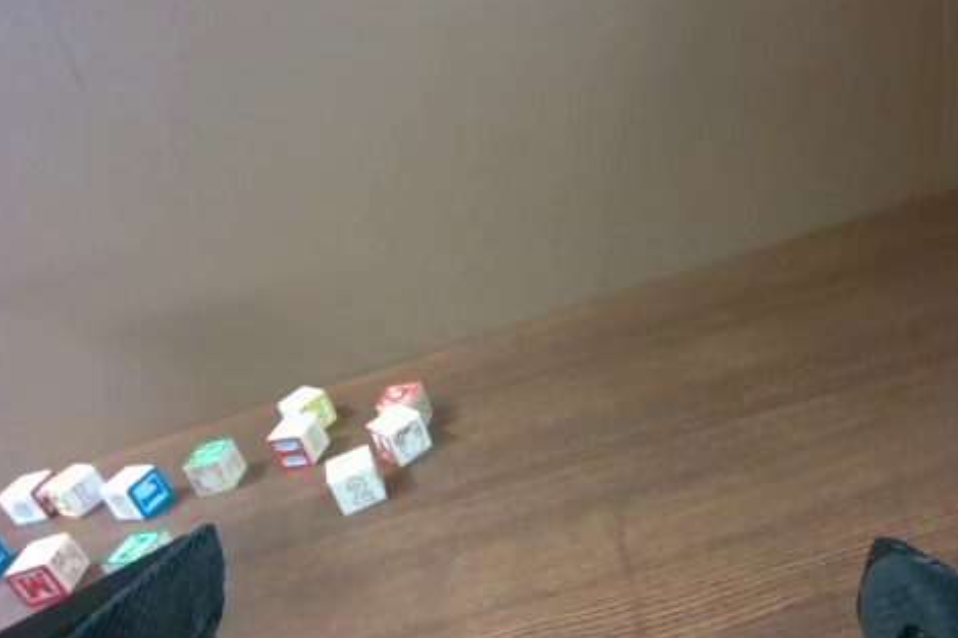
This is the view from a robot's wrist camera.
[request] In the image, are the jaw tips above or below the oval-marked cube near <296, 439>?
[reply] In the image, the jaw tips are below the oval-marked cube near <296, 439>.
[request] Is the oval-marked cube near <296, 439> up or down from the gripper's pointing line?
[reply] In the tool frame, the vertical direction toward the oval-marked cube near <296, 439> is down.
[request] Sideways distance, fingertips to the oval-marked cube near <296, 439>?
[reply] The lateral offset of the oval-marked cube near <296, 439> from the gripper fingertips is 18.8 centimetres left.
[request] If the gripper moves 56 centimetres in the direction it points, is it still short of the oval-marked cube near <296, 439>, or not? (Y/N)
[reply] N.
